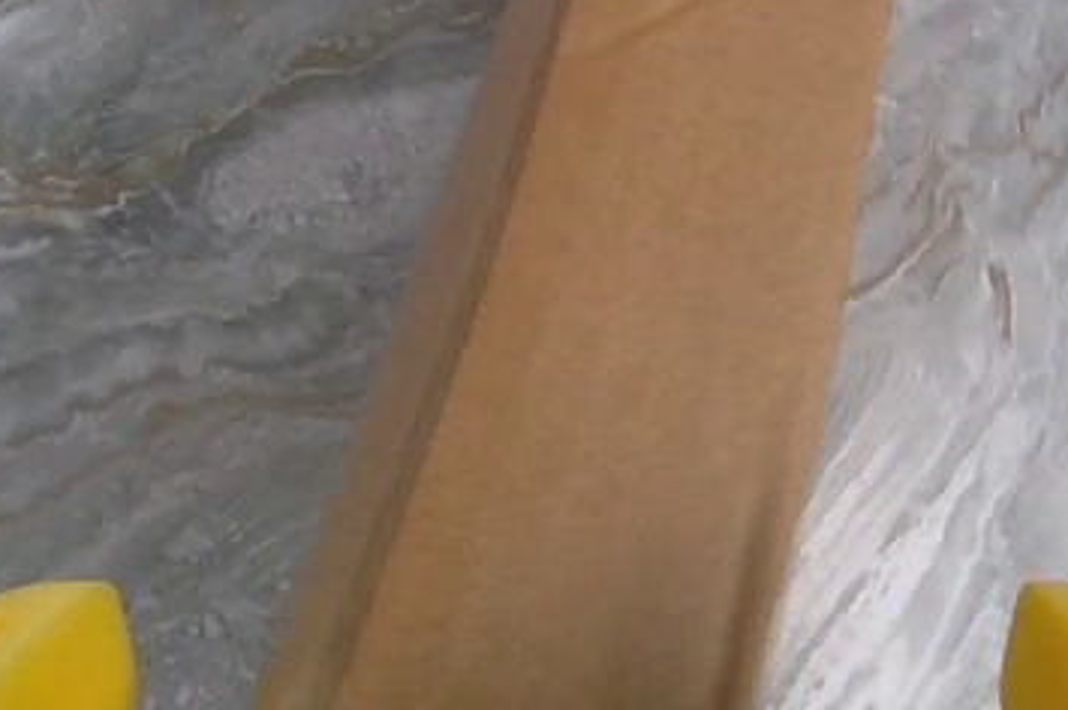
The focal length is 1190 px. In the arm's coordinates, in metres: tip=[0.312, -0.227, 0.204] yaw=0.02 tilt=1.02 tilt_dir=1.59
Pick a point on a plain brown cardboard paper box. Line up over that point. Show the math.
Plain brown cardboard paper box: pixel (506, 702)
Where the gripper would land: (567, 704)
Offset right in the picture: about -0.006 m
Offset up in the picture: about 0.000 m
Picture right, in the arm's axes = (cos(yaw), sin(yaw)) = (cos(0.02), sin(0.02)) = (1.000, 0.020)
Picture up, in the arm's axes = (-sin(yaw), cos(yaw)) = (-0.020, 1.000)
Move = offset right * picture right + offset up * picture up = -0.006 * (1.000, 0.020) + 0.000 * (-0.020, 1.000) = (-0.006, 0.000) m
Goal = tip + move = (0.312, -0.227) + (-0.006, 0.000) = (0.306, -0.227) m
Distance to move = sqrt((-0.006)^2 + 0.000^2) = 0.006 m
Lined up to begin with (within 0.02 m)? 0.006 < 0.02, so yes
